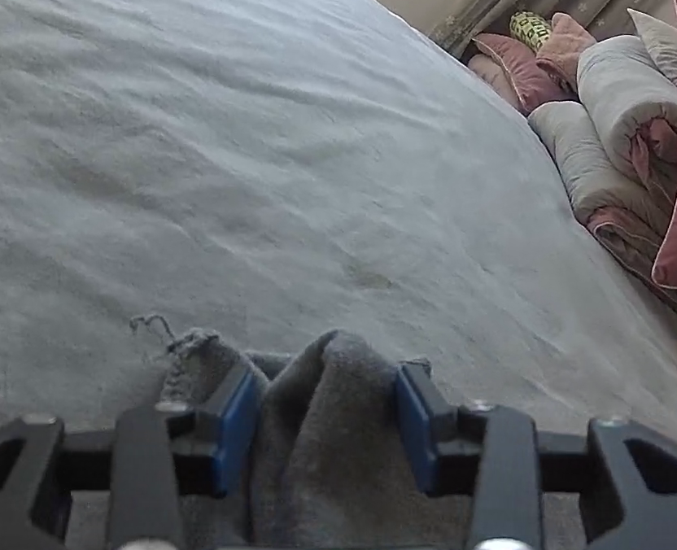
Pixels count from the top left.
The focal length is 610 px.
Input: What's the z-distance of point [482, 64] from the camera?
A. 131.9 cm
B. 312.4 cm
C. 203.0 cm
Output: C. 203.0 cm
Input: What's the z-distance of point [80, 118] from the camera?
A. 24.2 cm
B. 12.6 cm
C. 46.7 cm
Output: A. 24.2 cm
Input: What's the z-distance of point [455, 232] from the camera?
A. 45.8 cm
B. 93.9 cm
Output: A. 45.8 cm
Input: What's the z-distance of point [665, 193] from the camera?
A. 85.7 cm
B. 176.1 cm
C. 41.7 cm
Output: A. 85.7 cm
